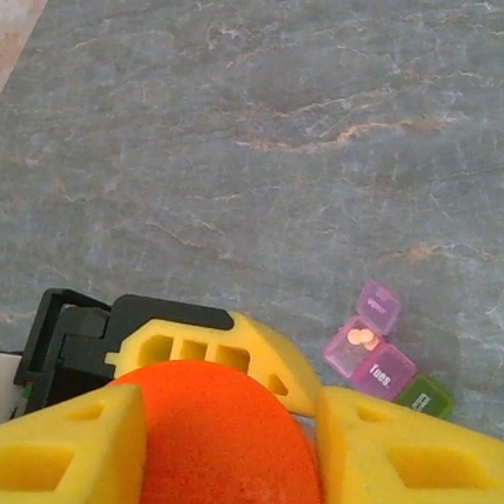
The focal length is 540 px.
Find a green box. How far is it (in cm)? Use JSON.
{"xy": [423, 396], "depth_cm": 34.2}
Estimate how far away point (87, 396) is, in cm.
8.4
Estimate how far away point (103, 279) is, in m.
0.519
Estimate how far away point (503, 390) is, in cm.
34.2
